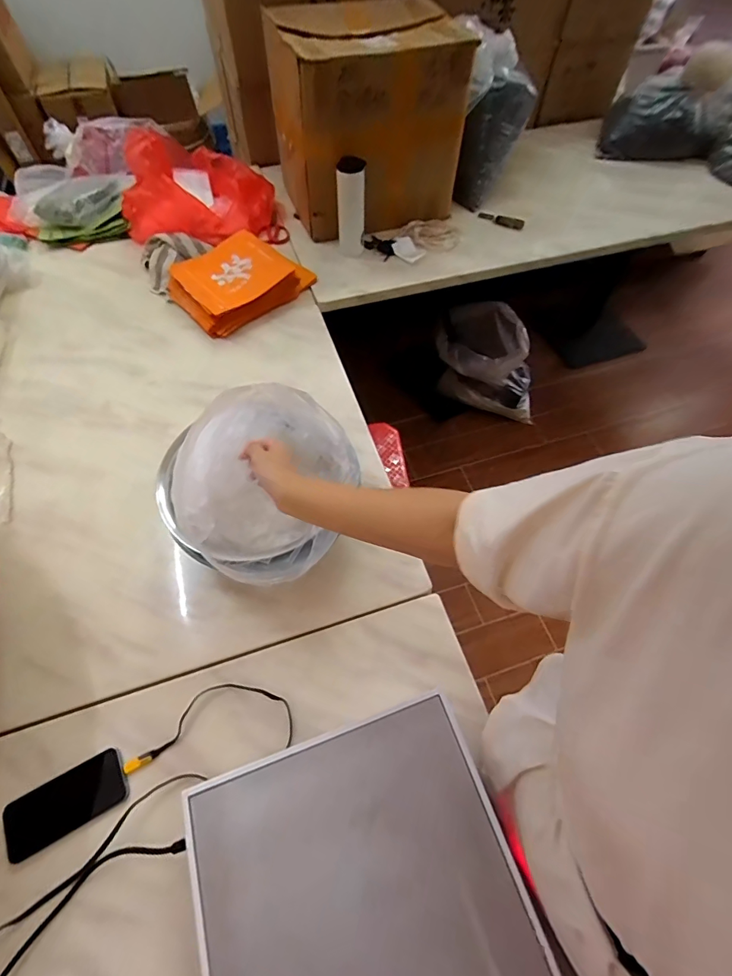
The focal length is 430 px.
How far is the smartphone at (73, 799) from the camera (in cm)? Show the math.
Opposite edges: (4, 839), (124, 771)
Real size across the line of sight ~ 18.4 cm
Apparent size = sqrt((124 - 4)**2 + (839 - 771)**2) = 138 px
Depth = focal length * real size / apparent size = 430 * 18.4 / 138 = 57.3 cm
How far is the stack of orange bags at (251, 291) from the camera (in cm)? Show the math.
Opposite edges: (168, 292), (315, 277)
Real size across the line of sight ~ 37.9 cm
Apparent size = sqrt((315 - 168)**2 + (292 - 277)**2) = 148 px
Depth = focal length * real size / apparent size = 430 * 37.9 / 148 = 110.1 cm
